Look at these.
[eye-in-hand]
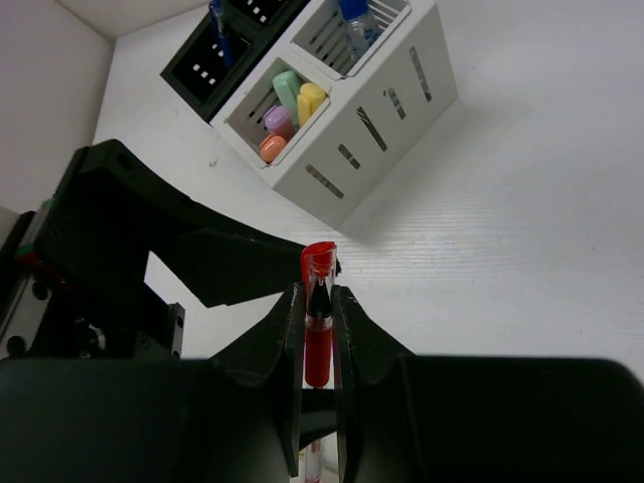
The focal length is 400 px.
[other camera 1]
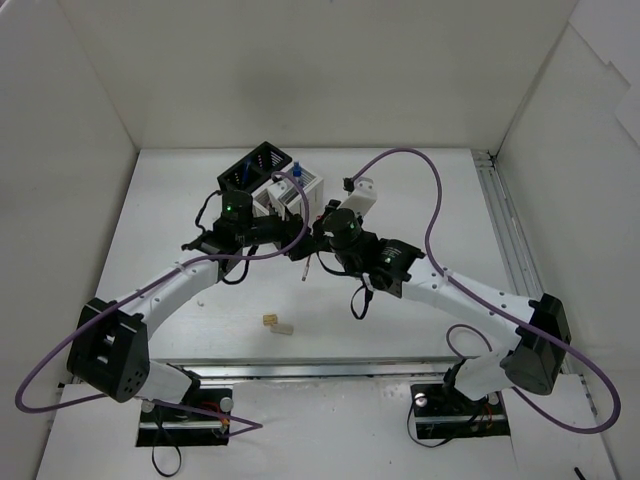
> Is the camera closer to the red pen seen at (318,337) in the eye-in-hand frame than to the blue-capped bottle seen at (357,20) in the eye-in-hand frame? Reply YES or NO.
YES
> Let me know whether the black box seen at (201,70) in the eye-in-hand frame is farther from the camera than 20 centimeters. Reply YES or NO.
YES
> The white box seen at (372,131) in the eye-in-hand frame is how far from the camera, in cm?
35.0 centimeters
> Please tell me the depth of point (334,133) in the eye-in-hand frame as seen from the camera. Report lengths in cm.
31.9 centimeters
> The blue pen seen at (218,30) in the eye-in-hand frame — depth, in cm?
39.1 centimeters
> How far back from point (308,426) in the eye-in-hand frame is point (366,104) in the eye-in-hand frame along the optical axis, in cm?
16.7 centimeters
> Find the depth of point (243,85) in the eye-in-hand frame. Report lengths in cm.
35.8 centimeters
